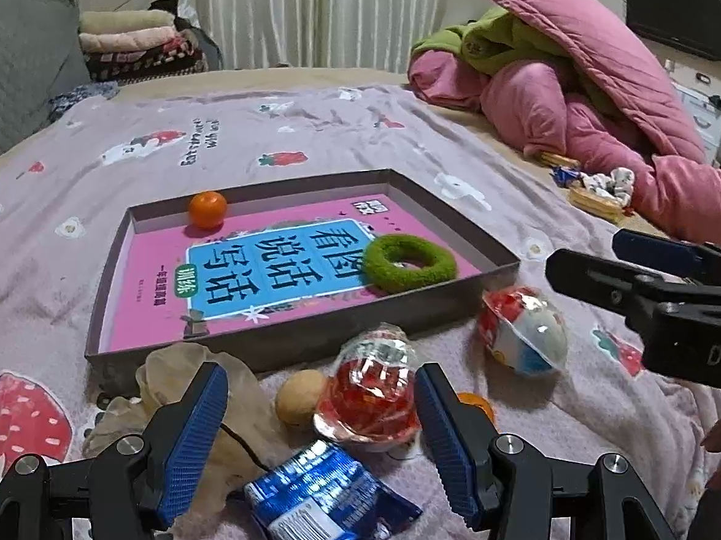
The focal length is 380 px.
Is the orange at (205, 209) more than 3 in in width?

No

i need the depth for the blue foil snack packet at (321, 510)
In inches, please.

Estimated at 5.3 in.

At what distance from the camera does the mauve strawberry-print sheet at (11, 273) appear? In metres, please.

Somewhere near 0.281 m.

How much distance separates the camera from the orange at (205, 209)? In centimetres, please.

About 35.5 cm from the camera.

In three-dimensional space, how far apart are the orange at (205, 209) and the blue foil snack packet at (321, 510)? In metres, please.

My estimate is 0.295 m.

